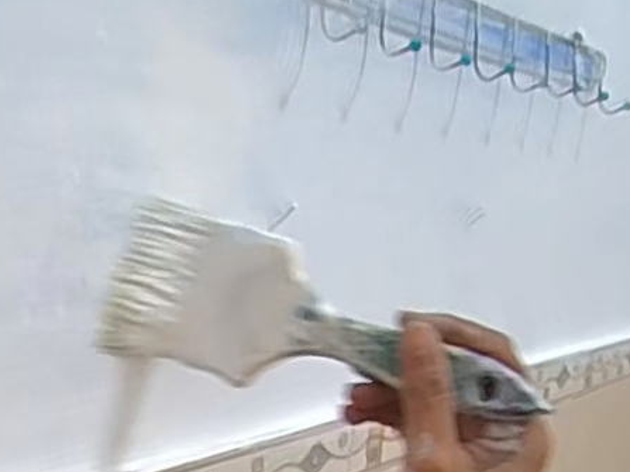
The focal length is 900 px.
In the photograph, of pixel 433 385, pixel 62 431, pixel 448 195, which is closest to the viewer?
pixel 433 385

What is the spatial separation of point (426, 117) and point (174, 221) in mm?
250

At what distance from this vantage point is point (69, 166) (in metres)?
0.393

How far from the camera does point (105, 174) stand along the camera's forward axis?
41.1cm

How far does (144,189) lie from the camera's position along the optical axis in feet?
1.403

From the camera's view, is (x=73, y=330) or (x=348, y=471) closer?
(x=73, y=330)

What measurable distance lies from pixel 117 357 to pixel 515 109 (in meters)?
0.404

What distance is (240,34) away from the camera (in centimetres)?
46.8

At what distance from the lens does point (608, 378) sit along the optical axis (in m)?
0.953

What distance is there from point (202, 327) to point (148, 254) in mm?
44

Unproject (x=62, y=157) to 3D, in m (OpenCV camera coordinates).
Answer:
(-0.111, -0.035, 0.389)

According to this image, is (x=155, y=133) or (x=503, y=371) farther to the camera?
(x=155, y=133)

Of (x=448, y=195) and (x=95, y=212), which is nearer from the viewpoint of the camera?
(x=95, y=212)

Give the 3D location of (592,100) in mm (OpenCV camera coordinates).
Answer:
(235, -115, 781)

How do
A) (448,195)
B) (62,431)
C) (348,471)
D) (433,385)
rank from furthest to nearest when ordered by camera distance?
(448,195), (348,471), (62,431), (433,385)

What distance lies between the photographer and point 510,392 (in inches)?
14.63

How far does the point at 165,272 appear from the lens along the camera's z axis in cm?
43.0

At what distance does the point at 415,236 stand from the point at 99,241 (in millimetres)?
317

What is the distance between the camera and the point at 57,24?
375 mm

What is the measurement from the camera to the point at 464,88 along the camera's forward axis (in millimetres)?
639

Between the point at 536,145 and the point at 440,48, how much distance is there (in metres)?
0.203

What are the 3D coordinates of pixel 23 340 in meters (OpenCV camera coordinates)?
(-0.129, 0.046, 0.388)

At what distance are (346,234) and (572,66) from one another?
28.4 centimetres
